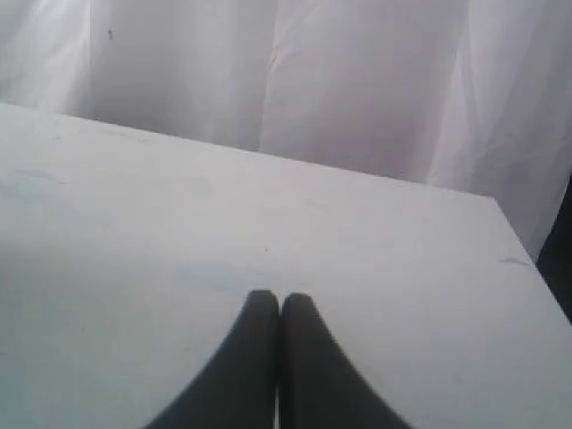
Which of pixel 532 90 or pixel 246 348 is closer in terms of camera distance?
pixel 246 348

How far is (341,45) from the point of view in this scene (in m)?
0.746

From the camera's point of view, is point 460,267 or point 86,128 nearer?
point 460,267

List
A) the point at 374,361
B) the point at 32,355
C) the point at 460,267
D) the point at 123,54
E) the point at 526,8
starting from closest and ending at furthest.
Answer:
the point at 32,355 < the point at 374,361 < the point at 460,267 < the point at 526,8 < the point at 123,54

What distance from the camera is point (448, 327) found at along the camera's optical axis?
0.473m

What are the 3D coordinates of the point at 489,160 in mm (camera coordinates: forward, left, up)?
(796, -283, 76)

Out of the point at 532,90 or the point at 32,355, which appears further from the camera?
the point at 532,90

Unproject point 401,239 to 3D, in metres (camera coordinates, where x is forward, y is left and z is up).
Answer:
(0.590, -0.119, -0.026)

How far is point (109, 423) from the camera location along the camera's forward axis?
1.112 ft

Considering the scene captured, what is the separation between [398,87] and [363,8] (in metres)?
0.115

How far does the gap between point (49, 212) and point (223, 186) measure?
184 millimetres

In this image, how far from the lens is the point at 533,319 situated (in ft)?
1.651

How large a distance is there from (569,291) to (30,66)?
170.8 cm

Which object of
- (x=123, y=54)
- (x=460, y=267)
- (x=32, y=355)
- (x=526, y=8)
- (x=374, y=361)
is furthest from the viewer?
(x=123, y=54)

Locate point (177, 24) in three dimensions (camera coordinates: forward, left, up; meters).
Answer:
(0.750, 0.145, 0.254)

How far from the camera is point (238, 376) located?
3.32 inches

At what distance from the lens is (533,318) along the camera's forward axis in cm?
50.5

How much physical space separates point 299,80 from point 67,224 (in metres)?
0.390

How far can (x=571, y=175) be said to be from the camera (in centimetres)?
83.1

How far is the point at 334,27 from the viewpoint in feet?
2.413

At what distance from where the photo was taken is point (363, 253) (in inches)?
21.78

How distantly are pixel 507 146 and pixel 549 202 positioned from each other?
0.115 metres

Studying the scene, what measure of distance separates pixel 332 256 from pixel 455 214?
206 mm
